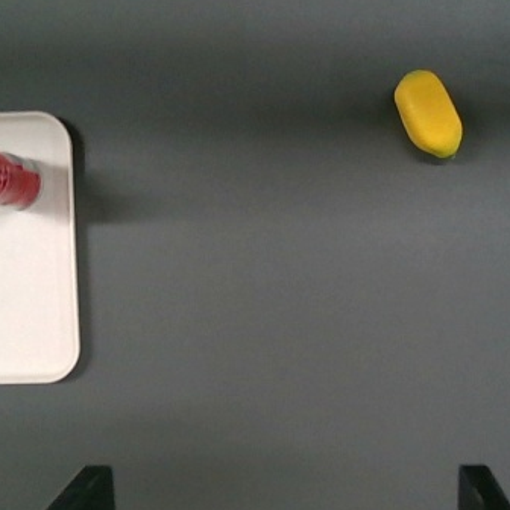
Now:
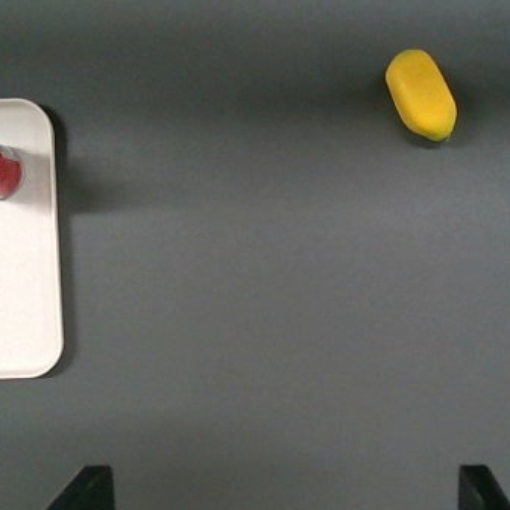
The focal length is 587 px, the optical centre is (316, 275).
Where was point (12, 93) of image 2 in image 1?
[31, 106]
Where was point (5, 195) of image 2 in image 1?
[24, 205]
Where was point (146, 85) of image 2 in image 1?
[162, 101]
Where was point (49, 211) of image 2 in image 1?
[67, 221]
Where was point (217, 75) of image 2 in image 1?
[231, 91]
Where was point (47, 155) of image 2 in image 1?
[65, 167]
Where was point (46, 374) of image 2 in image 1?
[63, 379]
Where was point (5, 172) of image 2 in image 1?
[25, 184]
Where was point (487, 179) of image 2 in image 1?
[491, 195]
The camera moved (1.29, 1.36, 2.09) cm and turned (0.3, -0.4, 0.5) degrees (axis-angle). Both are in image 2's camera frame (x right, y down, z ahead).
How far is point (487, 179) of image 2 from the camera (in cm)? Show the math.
In image 1: (491, 195)
Lens distortion: small
Without the rotation = (491, 195) rotated by (-0.3, 0.4, -0.5) degrees = (495, 196)
Parallax in y = 196 - 179 = 17 px
Pixels from centre = 196 - 275 = -79 px
Depth = (focal length × move down - pixels from centre × move ahead) / parallax = (587 × 1.36 - (-79) × 2.09) / 17 = (798.32 - (-165.11)) / 17 = 963.43 / 17 = 56.7 cm
